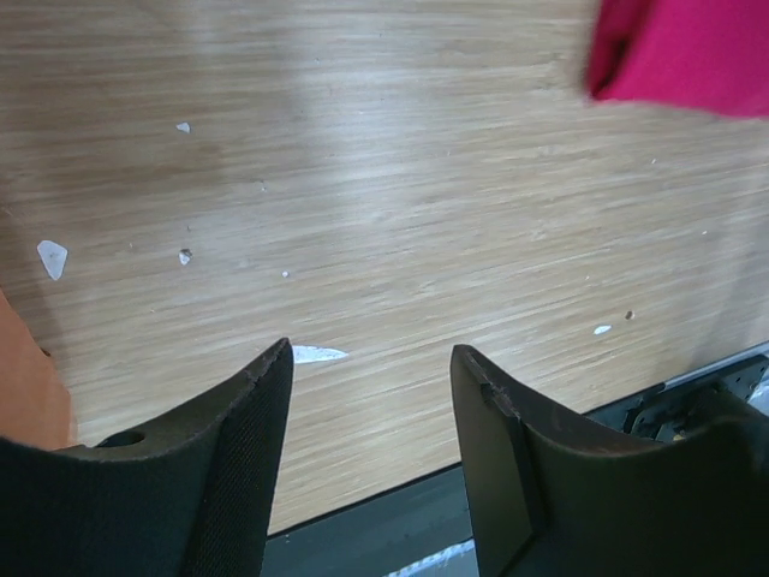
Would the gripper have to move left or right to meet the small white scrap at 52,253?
Going by the photo, left.
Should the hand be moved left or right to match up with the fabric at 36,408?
Going by the photo, left.
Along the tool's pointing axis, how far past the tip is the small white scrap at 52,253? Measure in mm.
Looks like 44 millimeters.
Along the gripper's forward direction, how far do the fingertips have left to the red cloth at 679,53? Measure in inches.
Approximately 6.4 inches.
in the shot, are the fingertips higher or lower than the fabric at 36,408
The fingertips are higher in the shot.
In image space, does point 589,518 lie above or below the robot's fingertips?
In the picture, point 589,518 is below the robot's fingertips.
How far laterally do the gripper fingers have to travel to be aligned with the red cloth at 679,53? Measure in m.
I'd say 0.154 meters to the right.
